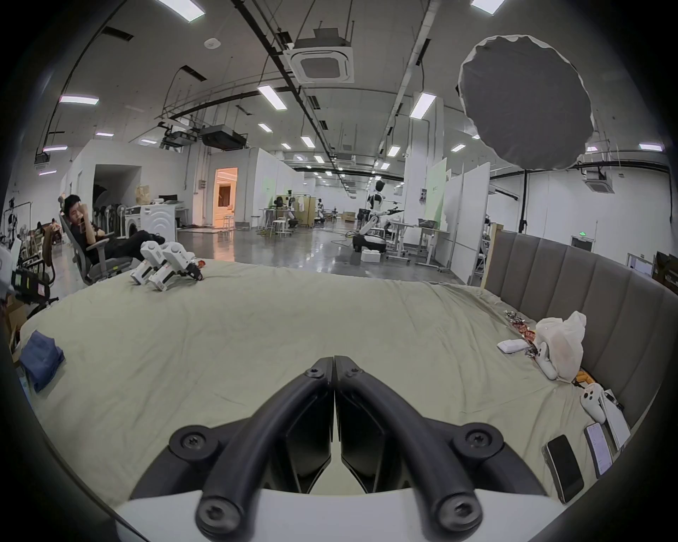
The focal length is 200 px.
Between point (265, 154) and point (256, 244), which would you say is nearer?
point (256, 244)

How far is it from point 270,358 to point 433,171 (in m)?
4.59

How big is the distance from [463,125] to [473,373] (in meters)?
7.70

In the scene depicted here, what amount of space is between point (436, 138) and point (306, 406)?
689.8 centimetres

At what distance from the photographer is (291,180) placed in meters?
6.96

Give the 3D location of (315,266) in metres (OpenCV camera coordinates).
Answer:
(-0.356, -0.070, 2.980)

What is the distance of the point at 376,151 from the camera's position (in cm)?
689.6

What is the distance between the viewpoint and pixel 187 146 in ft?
16.73

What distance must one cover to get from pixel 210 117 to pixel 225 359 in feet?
27.61

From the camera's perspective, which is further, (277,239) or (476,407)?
(277,239)

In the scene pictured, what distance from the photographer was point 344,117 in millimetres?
5944

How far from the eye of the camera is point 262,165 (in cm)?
624.9

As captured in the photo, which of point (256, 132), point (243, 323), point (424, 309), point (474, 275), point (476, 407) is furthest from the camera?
point (256, 132)

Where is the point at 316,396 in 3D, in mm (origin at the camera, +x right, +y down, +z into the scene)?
(-9, 48, 68)

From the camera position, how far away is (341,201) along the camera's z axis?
7.06 meters

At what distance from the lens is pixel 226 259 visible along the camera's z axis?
9.849ft

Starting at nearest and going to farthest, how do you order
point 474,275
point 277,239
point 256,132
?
1. point 474,275
2. point 277,239
3. point 256,132

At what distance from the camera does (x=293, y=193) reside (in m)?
7.01

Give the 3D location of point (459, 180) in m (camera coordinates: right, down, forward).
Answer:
(2.131, -1.628, 2.924)

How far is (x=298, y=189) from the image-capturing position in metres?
7.04

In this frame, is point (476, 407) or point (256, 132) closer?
point (476, 407)

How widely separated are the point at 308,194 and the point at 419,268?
5257mm

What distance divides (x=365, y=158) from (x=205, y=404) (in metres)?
8.26
